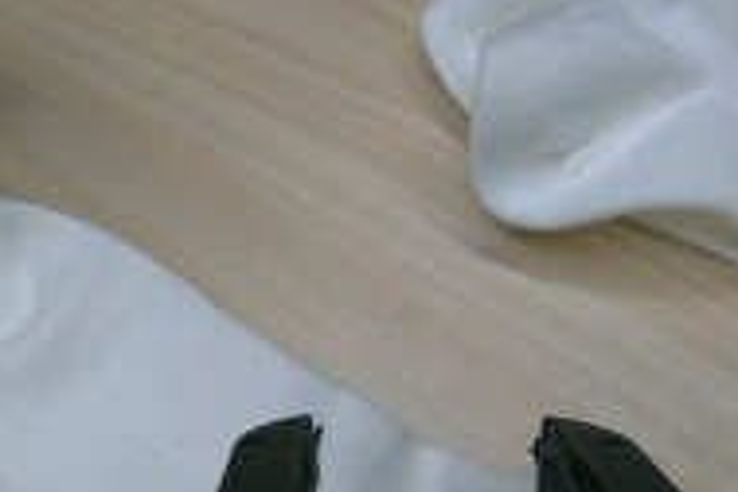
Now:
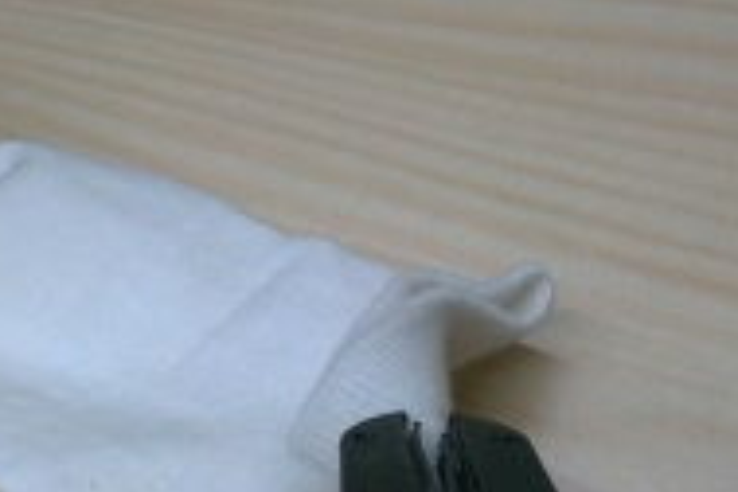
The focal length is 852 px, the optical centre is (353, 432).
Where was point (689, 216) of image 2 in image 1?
out of view
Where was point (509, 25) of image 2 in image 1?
out of view
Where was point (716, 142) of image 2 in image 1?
out of view
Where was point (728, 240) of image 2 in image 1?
out of view
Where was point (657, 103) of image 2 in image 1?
out of view
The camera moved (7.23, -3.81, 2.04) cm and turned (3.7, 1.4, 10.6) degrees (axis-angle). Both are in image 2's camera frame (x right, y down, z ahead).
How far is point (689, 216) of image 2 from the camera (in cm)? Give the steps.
Match in image 1: out of view, so can't triangulate
Depth by eye ~ 15.9 cm
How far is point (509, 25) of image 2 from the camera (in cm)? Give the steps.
Match in image 1: out of view, so can't triangulate
Depth by eye ~ 19.6 cm
